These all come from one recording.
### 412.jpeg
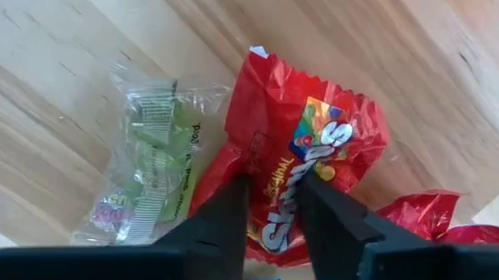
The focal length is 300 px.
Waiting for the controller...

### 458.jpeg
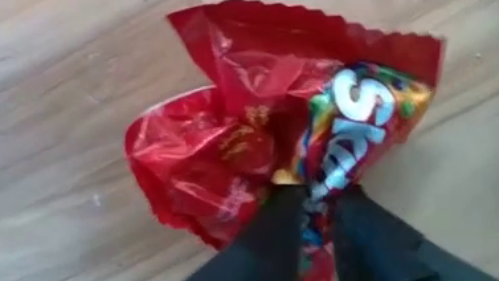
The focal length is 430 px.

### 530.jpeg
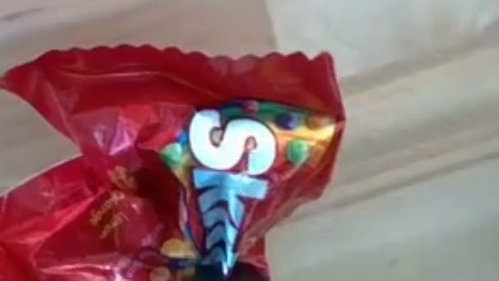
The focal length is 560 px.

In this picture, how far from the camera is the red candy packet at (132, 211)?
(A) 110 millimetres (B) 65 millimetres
A
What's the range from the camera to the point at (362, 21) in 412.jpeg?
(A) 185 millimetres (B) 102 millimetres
B
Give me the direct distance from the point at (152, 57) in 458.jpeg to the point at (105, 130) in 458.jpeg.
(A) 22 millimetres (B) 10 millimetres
A
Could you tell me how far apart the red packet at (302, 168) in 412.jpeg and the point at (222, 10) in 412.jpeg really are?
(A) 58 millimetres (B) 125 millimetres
A
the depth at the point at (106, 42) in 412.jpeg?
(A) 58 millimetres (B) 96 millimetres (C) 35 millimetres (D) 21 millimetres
B
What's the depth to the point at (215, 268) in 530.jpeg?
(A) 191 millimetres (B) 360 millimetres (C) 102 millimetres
C
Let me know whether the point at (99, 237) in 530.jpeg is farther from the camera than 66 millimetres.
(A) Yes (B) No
A
